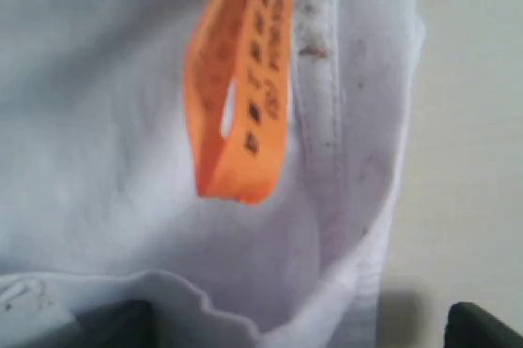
alignment offset from the gripper's centerline to the orange tag near <240, 39> (cm) = left 0.8, up 7.1
